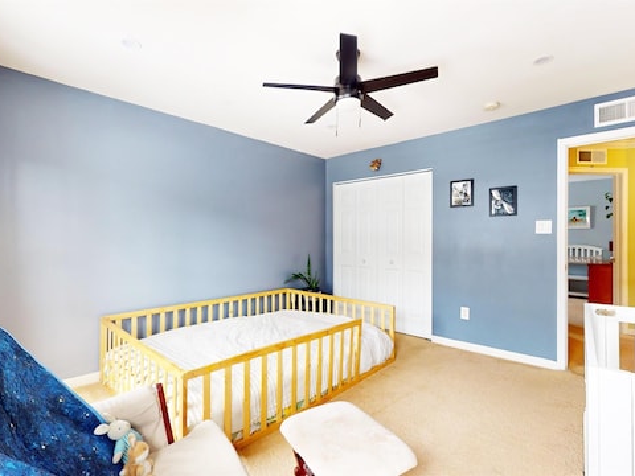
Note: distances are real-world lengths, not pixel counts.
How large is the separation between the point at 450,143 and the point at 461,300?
1.74 m

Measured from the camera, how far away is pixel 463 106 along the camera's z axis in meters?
2.80

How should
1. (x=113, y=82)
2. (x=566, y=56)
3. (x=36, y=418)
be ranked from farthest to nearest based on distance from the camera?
(x=113, y=82), (x=566, y=56), (x=36, y=418)

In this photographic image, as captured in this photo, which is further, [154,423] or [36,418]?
[154,423]

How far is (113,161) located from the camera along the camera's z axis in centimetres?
270

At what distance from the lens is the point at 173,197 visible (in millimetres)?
3067

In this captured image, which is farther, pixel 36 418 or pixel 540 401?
pixel 540 401

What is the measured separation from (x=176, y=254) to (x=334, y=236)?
2.24m

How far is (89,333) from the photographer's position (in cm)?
257

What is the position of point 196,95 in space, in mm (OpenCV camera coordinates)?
(-1005, -1181, 2628)

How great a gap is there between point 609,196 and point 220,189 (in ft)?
20.3

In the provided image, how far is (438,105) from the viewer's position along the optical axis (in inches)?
109

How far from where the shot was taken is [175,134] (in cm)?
306

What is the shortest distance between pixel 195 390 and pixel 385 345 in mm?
1711

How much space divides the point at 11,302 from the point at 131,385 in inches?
43.0

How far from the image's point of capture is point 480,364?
2977mm

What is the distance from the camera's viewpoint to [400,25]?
5.68 feet

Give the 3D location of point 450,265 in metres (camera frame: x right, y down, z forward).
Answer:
(1.49, 0.30, 3.50)

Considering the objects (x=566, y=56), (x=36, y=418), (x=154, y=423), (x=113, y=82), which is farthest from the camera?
(x=113, y=82)

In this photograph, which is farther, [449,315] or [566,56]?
[449,315]

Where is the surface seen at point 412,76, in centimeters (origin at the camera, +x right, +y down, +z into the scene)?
(51, -88, 170)

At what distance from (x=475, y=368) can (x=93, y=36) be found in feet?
12.4

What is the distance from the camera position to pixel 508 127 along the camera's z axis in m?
3.09
